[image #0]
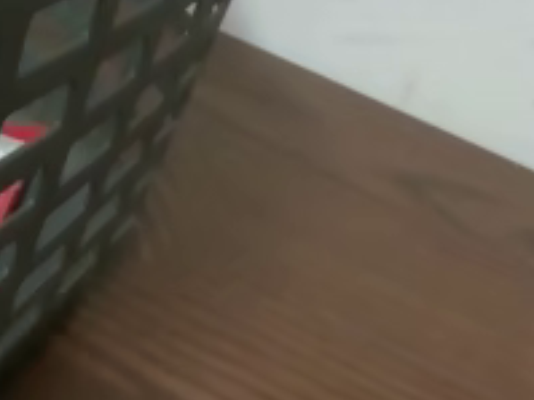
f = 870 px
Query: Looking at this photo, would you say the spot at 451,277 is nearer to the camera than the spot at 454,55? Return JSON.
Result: {"result": true}
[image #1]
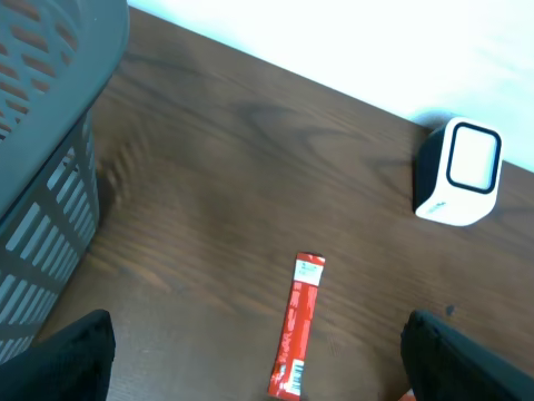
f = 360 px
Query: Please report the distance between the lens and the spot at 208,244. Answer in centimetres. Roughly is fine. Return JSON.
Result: {"result_cm": 41}
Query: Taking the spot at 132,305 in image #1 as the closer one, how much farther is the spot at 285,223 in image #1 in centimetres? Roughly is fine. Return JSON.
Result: {"result_cm": 8}
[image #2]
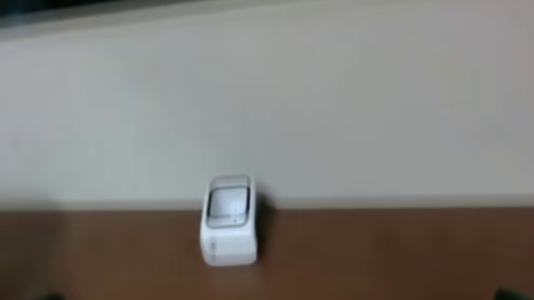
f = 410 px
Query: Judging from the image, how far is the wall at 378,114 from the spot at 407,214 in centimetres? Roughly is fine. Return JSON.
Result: {"result_cm": 18}
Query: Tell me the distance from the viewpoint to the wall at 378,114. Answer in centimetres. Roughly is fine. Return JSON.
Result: {"result_cm": 66}
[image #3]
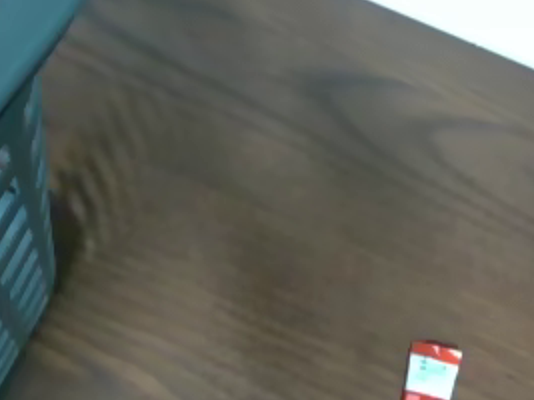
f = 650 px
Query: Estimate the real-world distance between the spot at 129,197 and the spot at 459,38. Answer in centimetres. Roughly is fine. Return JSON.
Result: {"result_cm": 30}
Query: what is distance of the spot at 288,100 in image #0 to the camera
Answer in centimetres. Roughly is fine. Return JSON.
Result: {"result_cm": 58}
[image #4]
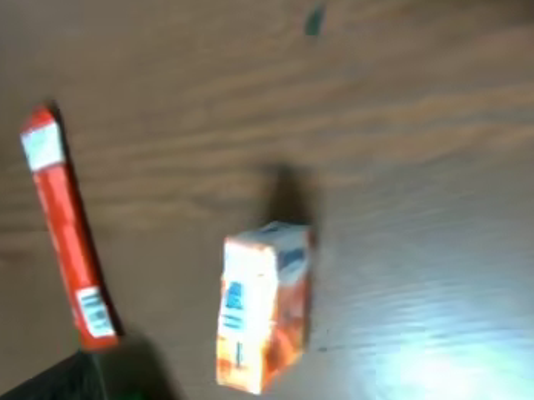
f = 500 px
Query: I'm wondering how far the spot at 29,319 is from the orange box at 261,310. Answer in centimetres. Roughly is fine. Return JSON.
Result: {"result_cm": 22}
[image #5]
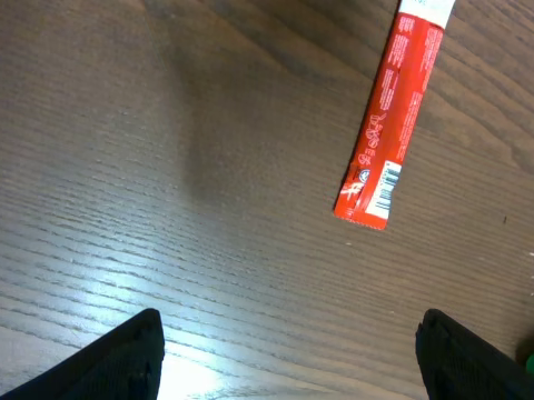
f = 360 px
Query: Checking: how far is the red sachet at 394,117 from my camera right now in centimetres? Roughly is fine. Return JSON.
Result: {"result_cm": 20}
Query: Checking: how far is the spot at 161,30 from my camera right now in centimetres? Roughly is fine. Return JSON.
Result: {"result_cm": 19}
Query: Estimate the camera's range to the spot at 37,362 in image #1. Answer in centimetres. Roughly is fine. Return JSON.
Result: {"result_cm": 6}
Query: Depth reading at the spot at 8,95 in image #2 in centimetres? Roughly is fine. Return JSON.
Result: {"result_cm": 79}
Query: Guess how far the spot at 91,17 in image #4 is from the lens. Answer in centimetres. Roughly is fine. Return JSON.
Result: {"result_cm": 32}
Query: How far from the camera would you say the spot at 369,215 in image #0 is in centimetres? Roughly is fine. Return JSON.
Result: {"result_cm": 49}
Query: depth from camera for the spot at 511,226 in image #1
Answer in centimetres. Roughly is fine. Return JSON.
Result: {"result_cm": 54}
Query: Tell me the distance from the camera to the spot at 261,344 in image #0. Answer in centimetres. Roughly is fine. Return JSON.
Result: {"result_cm": 37}
